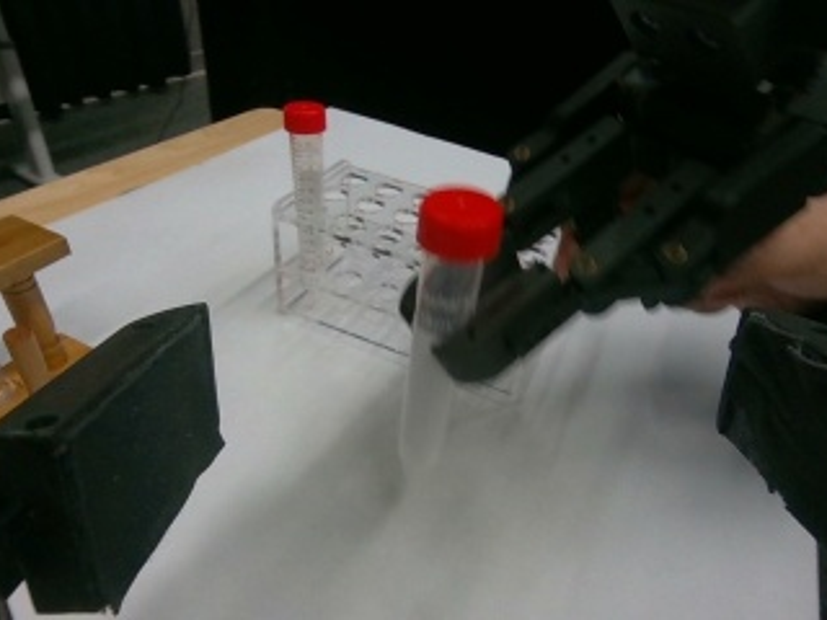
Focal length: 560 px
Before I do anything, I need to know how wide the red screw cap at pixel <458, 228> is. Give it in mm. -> 21 millimeters
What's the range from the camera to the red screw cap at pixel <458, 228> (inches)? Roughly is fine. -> 5 inches
